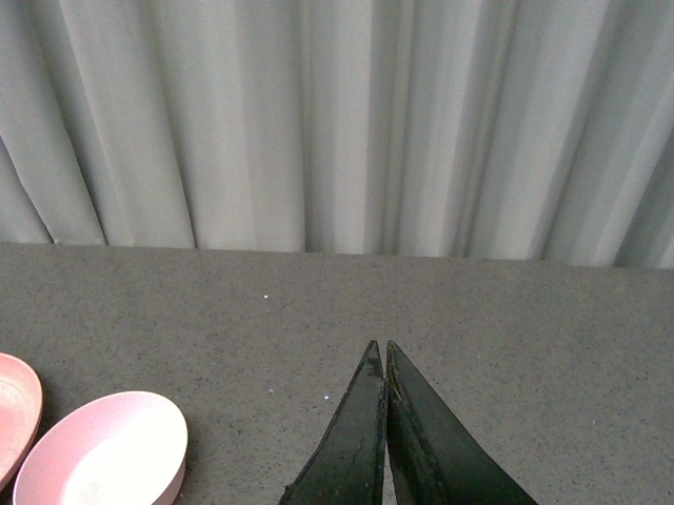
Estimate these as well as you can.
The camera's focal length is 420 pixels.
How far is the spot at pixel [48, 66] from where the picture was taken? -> 543 millimetres
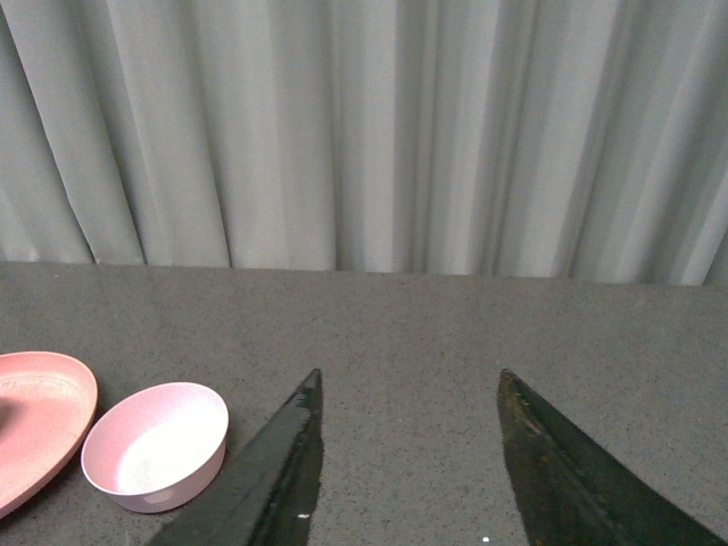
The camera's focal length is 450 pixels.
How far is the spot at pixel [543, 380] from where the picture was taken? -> 519 millimetres
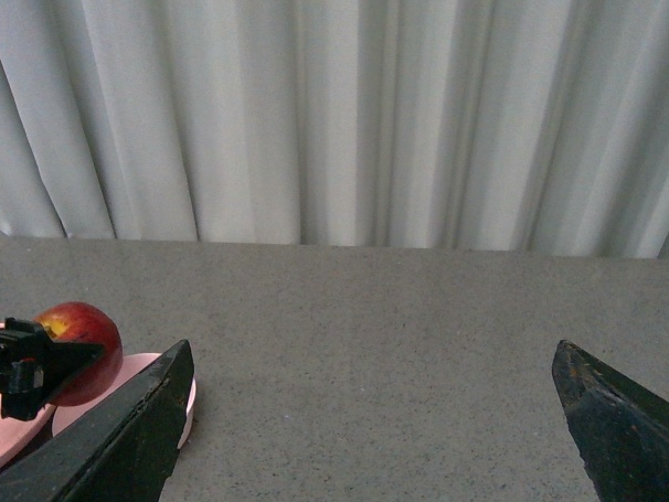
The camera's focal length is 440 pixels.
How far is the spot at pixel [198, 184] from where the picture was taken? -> 710 millimetres
